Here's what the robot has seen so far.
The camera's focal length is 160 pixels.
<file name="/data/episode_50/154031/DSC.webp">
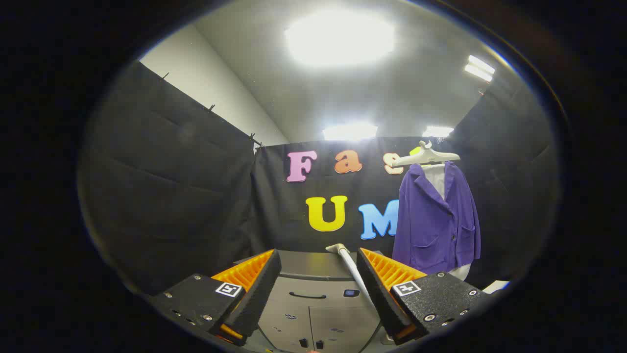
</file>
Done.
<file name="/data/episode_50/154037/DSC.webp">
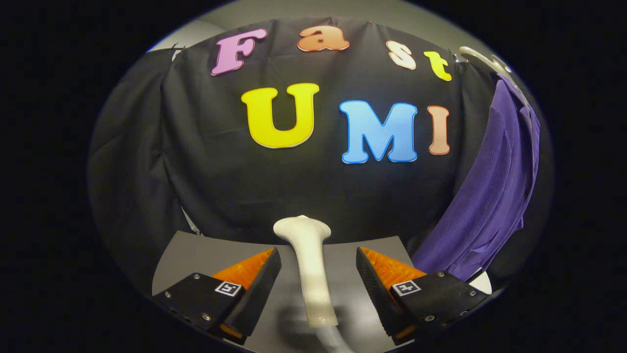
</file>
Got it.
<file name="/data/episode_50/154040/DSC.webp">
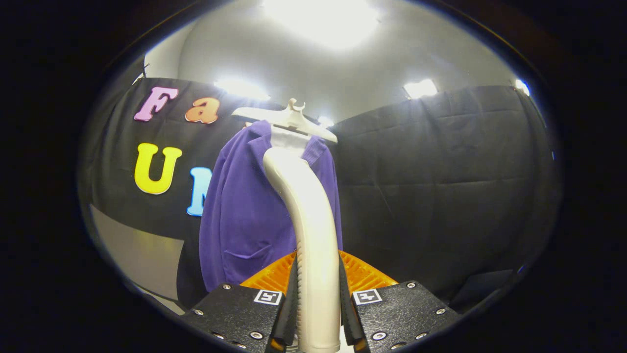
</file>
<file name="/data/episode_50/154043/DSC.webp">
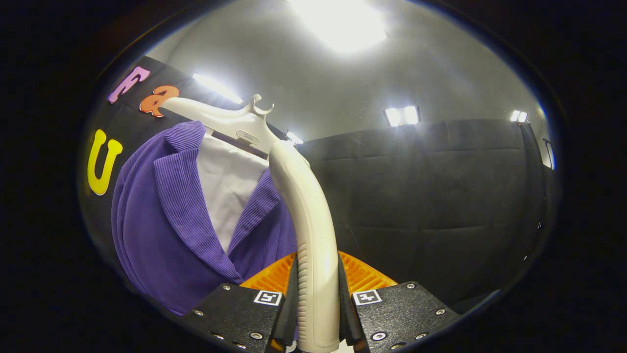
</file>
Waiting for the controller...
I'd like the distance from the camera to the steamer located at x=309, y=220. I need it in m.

Approximately 0.12 m.

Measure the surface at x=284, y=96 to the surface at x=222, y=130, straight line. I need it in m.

Roughly 2.33 m.

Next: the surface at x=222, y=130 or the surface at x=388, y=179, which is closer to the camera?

The surface at x=222, y=130, I think.

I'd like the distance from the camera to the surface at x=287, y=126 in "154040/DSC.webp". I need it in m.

The camera is 0.48 m from the surface at x=287, y=126 in "154040/DSC.webp".

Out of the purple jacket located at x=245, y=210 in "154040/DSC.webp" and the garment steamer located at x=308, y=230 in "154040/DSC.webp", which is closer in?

That's the garment steamer.

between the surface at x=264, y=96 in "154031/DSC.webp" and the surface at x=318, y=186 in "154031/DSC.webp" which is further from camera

The surface at x=264, y=96 in "154031/DSC.webp" is the farther one.

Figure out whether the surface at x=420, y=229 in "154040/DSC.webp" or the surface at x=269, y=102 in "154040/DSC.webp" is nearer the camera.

The surface at x=420, y=229 in "154040/DSC.webp", it seems.

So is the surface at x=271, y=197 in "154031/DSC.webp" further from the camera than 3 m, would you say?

no

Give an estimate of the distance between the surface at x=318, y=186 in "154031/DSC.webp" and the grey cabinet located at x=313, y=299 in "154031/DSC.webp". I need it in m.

Best guess: 0.97 m.

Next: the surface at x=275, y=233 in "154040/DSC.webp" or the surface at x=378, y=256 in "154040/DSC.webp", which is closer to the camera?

The surface at x=275, y=233 in "154040/DSC.webp" is closer to the camera.

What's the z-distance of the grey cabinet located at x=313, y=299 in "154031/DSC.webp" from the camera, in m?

Looks like 0.38 m.

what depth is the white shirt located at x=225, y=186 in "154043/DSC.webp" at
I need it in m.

Approximately 0.23 m.

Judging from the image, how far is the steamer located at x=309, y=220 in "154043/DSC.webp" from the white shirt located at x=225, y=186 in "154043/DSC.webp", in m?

Close to 0.19 m.

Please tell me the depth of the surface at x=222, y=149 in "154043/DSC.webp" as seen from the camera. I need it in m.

The surface at x=222, y=149 in "154043/DSC.webp" sits about 0.23 m away.

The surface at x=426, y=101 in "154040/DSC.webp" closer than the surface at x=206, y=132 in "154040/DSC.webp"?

yes

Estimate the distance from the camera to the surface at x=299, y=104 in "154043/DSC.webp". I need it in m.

Estimated at 2.29 m.

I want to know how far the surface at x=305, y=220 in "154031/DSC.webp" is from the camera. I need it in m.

I'd say 1.17 m.

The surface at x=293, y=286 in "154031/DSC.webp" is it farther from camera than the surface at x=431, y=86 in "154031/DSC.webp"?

no

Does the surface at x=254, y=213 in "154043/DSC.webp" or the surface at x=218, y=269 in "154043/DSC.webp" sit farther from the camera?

The surface at x=254, y=213 in "154043/DSC.webp" sits farther back.

